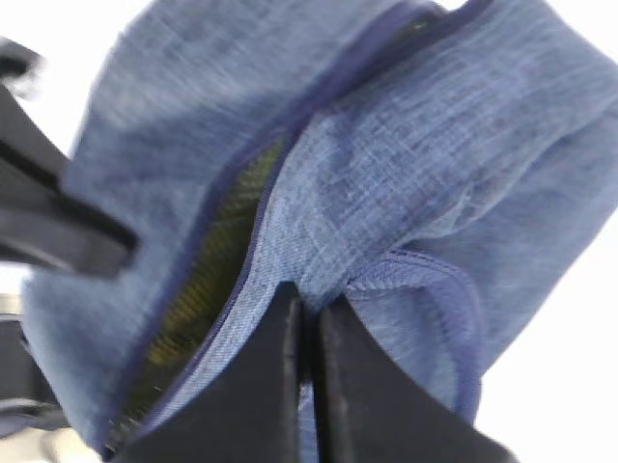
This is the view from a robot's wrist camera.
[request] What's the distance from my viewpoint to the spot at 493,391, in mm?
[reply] Approximately 325 mm.
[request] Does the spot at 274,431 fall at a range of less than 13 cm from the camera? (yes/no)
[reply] Yes.
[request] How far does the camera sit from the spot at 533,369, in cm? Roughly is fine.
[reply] Approximately 31 cm.
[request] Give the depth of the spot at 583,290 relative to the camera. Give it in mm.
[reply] Approximately 303 mm.
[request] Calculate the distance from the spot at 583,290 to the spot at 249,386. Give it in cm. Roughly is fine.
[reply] Approximately 29 cm.
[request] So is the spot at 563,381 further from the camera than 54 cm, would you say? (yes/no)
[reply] No.
